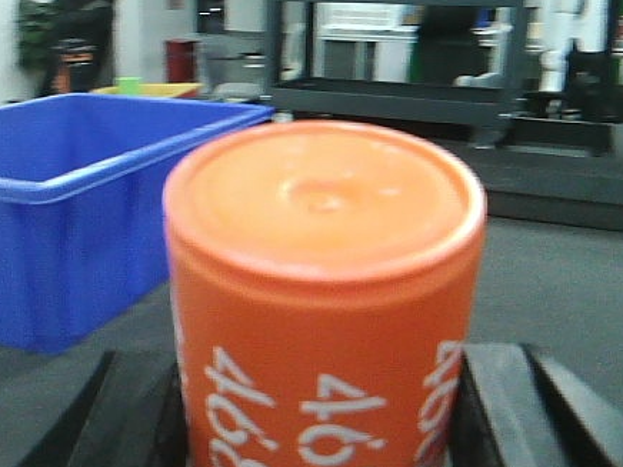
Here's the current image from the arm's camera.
### Please report the distance between the lens and pixel [193, 290]. Round it. Reply in plain English.
It's roughly 0.09 meters from the lens.

### Tell me how far into the scene pixel [162, 396] sits, measured from the camera. Round it. Reply in plain English.
0.10 meters.

### what is the distance from camera to pixel [96, 326] minus the distance to pixel [415, 403]
Round it. Reply in plain English.
0.59 meters more distance.

### Distance, pixel [32, 342] to pixel [193, 290]? Round it. Reply in plain English.
Roughly 0.65 meters.

### Find out if pixel [23, 462] is farther than 0.06 meters from the camera
Write 1 for yes and 0 for no.
1

### depth of pixel [406, 380]
Round it. Reply in plain English.
I'd estimate 0.09 meters.

### Quick one: depth of pixel [32, 342]? Round it. Reply in plain English.
Depth: 0.68 meters.

